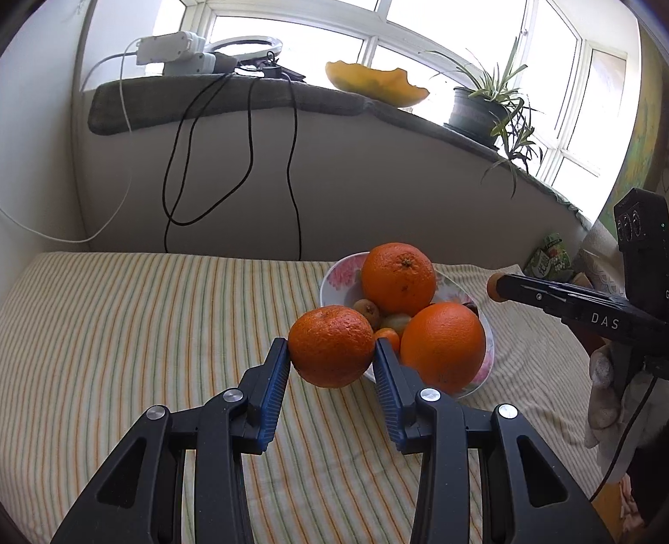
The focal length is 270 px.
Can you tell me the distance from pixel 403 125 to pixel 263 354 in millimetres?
383

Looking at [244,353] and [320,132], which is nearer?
[244,353]

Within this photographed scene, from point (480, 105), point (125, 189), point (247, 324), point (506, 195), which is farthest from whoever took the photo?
point (506, 195)

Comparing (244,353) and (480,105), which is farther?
(480,105)

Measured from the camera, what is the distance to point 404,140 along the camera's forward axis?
1.265ft

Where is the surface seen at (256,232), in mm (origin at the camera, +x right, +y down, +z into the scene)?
(-128, -65, 422)

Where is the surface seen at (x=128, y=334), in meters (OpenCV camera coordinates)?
(-0.169, 0.050, 0.165)

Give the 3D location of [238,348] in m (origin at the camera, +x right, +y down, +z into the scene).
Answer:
(-0.075, 0.060, 0.192)

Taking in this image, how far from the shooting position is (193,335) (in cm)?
18.6

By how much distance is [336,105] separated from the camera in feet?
1.067

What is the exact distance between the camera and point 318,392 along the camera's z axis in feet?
0.596

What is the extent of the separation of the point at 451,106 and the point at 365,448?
0.666 meters

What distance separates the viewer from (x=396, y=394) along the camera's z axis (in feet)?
0.253

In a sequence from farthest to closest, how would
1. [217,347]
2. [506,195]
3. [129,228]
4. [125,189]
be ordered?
[506,195] > [129,228] > [125,189] > [217,347]

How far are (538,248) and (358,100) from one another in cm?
76.3

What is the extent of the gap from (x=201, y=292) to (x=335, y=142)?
28.2 cm

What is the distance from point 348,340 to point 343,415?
0.330 ft

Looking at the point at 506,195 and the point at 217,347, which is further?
the point at 506,195

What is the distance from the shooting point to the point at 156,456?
4.3 cm

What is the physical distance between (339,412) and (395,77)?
1.380 feet

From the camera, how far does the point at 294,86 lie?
29.7 cm

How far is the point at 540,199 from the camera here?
56.1 centimetres

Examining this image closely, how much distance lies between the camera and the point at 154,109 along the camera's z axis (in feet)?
0.820
